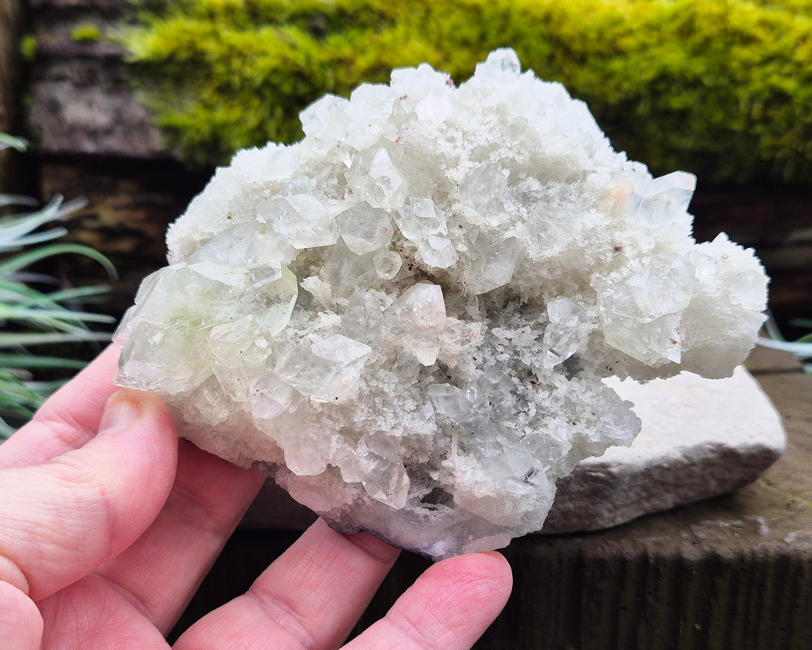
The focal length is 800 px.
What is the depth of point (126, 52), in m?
0.327
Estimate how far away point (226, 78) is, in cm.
31.8
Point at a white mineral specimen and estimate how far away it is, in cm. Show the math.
Pixel: (432, 303)
Opposite edges: (125, 357), (749, 254)
Size in the image = sqrt((749 - 125)^2 + (357 - 254)^2) = 632 px
Actual size: about 14.4 cm
Depth = focal length * actual size / size in the image = 800 * 14.4 / 632 = 18.2 cm
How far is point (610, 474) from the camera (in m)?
0.230
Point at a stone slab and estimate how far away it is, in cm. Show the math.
Pixel: (647, 469)
Opposite edges: (245, 526), (781, 428)
Size in the image = sqrt((781 - 245)^2 + (526 - 428)^2) = 545 px
Actual size: about 16.2 cm
Depth = focal length * actual size / size in the image = 800 * 16.2 / 545 = 23.8 cm
